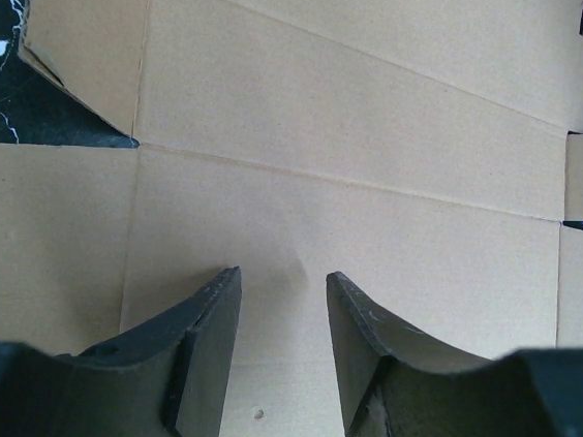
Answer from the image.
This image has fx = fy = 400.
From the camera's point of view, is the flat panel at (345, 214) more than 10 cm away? Yes
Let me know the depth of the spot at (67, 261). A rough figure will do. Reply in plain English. The depth is 13 cm.
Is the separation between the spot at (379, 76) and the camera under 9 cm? No
